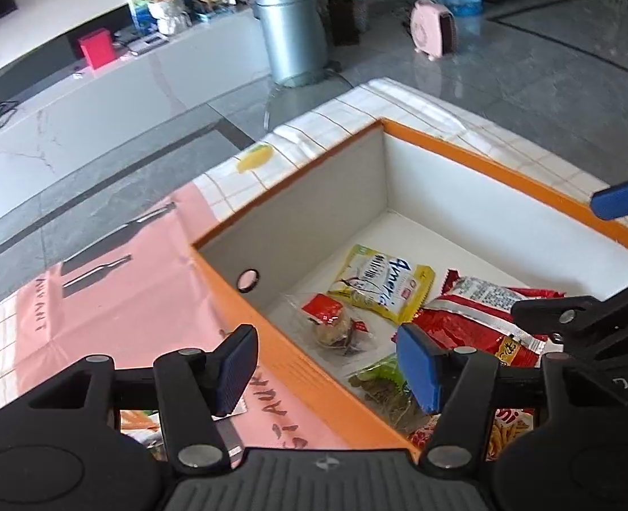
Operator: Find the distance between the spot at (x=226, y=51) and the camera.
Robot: 155 centimeters
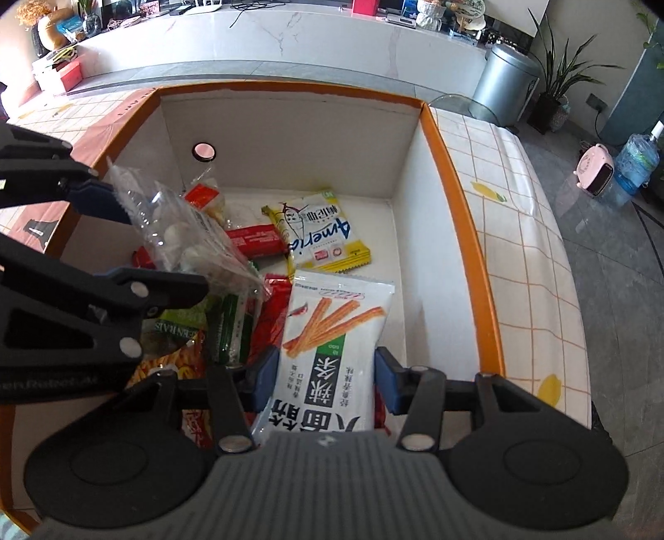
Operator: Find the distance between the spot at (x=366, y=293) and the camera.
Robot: 15 centimeters
